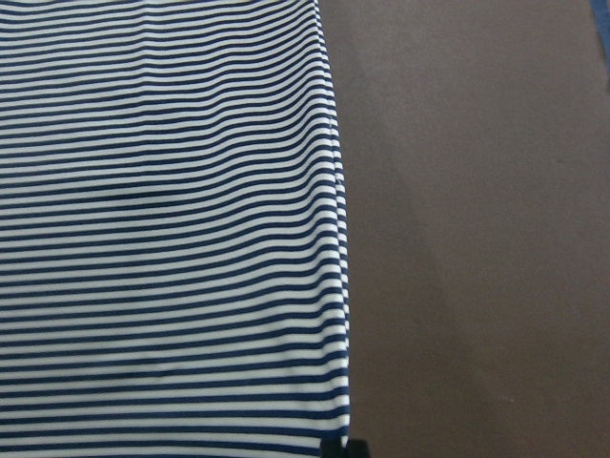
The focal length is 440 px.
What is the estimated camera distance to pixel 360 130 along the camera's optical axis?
0.259 meters

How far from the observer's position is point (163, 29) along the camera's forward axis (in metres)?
0.274

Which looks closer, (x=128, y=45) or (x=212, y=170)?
(x=212, y=170)

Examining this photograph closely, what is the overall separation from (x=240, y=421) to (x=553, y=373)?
0.154m

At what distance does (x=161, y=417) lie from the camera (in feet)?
0.639

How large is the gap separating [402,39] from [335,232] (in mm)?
141

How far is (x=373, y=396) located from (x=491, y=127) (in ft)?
0.537

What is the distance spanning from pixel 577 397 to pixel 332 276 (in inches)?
5.33

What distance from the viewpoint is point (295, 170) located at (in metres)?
0.234

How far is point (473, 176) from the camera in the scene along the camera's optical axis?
0.813ft

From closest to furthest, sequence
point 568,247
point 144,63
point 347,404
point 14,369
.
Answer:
point 347,404 → point 14,369 → point 568,247 → point 144,63

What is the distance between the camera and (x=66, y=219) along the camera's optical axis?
23.6 cm

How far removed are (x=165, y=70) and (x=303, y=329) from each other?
177 millimetres

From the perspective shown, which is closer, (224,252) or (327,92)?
(224,252)

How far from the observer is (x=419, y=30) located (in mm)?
275

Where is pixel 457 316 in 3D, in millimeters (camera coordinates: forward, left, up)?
(228, -78, -46)

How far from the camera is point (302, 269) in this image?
212 mm

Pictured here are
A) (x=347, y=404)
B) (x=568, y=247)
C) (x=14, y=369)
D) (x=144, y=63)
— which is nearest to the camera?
(x=347, y=404)

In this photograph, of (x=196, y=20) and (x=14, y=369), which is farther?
(x=196, y=20)

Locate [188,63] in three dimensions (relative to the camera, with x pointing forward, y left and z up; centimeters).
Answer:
(26.8, 7.2, 10.0)

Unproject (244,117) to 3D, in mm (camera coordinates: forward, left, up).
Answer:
(252, 35, 63)

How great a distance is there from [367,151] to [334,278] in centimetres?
8.8

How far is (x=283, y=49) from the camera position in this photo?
0.265 metres
